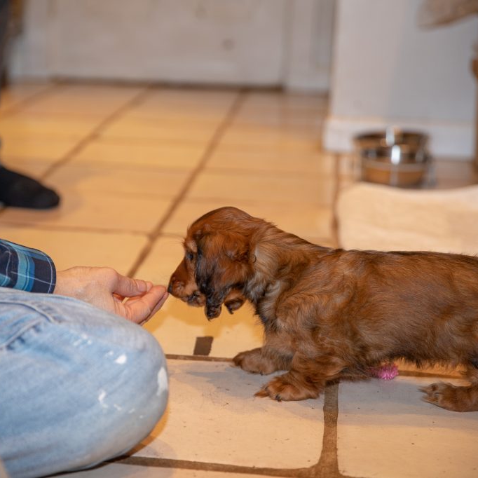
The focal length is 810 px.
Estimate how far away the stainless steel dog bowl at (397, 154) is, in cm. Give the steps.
Endpoints: (357, 157), (431, 157)
Physical size ≈ 32.0 cm
Size in the image = 431 - 357 = 74 px
Distance from the camera = focal length × physical size / size in the image = 810 × 32.0 / 74 = 350.3 cm
